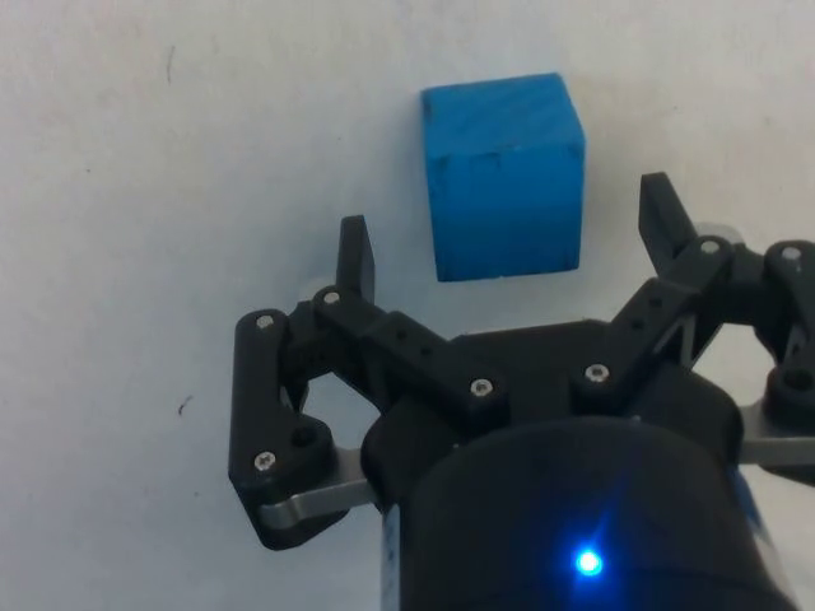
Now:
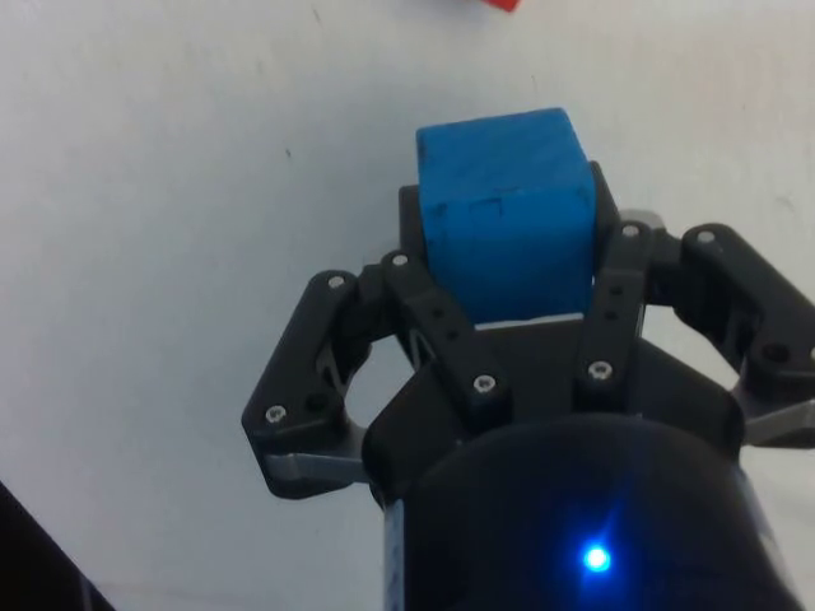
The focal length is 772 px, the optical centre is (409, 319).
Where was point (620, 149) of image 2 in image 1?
out of view
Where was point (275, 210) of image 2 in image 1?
out of view
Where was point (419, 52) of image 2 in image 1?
out of view
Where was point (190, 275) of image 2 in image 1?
out of view
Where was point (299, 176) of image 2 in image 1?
out of view
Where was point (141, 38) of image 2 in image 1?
out of view
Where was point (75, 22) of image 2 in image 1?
out of view
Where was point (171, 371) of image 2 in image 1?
out of view
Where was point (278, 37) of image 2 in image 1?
out of view
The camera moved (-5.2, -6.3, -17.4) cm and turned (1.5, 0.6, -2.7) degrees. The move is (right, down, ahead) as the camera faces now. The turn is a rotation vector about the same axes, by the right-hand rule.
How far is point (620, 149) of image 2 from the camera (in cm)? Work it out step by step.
Same point in image 1: out of view, so can't triangulate
Estimated depth ≈ 38.7 cm
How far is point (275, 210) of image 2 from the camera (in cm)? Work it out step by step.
Same point in image 1: out of view, so can't triangulate
Estimated depth ≈ 41.4 cm
